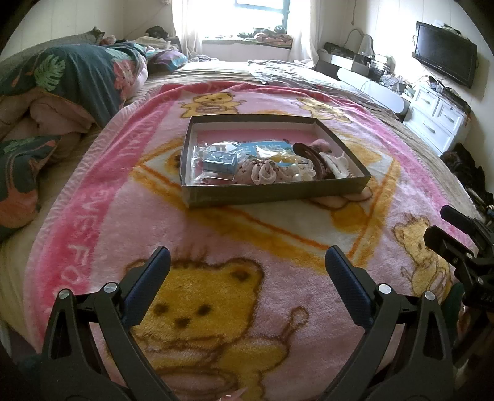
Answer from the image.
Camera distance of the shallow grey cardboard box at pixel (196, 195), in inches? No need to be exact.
9 in
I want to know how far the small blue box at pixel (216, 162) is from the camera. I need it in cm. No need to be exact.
24 cm
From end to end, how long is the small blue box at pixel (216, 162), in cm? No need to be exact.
4 cm
